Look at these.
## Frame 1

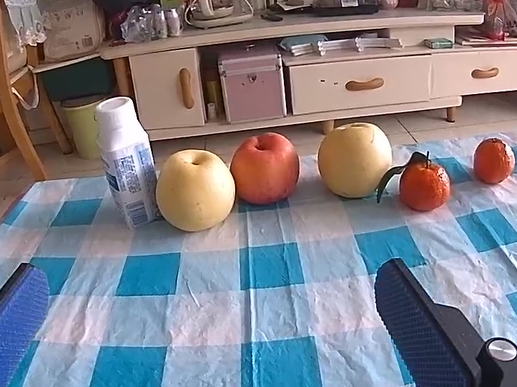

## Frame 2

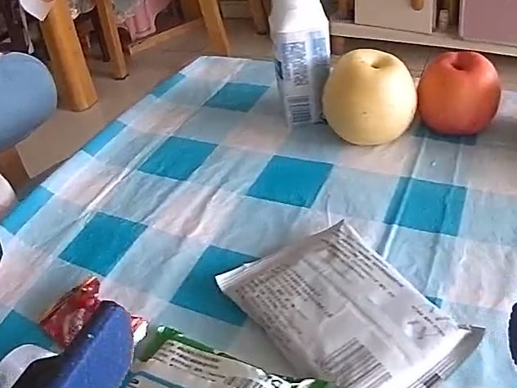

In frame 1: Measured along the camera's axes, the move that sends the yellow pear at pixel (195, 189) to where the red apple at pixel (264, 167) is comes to 3 in to the right, 1 in up and 1 in forward.
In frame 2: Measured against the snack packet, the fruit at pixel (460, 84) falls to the right in the image.
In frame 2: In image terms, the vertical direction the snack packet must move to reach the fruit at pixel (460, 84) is up.
